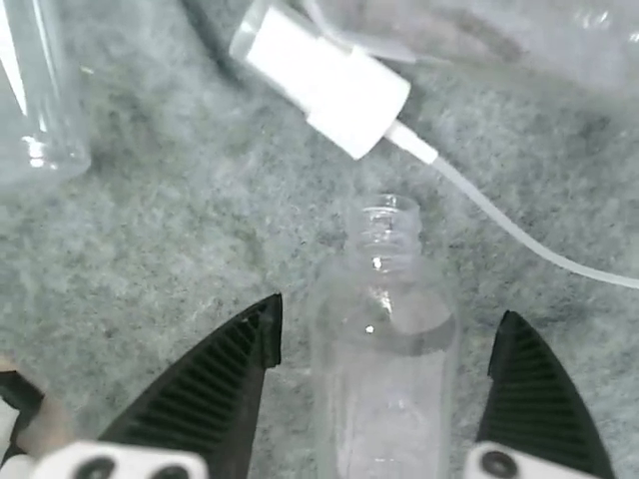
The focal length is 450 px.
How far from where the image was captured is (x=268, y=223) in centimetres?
13.7

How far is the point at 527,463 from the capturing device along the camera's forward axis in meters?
0.07

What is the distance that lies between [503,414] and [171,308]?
102 mm

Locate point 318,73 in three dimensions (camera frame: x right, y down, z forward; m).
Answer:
(-0.003, -0.040, 0.109)

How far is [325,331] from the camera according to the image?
14.7cm

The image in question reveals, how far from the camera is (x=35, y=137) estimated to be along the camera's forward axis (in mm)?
121

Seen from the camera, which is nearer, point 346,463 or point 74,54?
point 74,54

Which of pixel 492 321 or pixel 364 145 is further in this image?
pixel 492 321

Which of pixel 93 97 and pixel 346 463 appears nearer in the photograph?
pixel 93 97

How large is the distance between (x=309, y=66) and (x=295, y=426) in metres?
0.12

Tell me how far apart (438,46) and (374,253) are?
2.43 inches

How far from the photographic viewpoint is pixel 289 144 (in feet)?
0.42

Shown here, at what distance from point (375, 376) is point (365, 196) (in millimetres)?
56

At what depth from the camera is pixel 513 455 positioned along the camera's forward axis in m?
0.07

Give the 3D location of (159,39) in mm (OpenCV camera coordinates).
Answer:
(-43, -51, 115)

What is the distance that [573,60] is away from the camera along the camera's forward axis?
0.13 metres

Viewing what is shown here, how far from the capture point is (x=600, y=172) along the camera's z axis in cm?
14.0

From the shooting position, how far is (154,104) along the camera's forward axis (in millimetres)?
121

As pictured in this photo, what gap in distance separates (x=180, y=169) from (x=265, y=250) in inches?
1.36

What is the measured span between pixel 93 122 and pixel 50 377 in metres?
0.09

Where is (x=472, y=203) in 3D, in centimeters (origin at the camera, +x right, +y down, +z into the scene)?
(4.5, -1.2, 14.0)
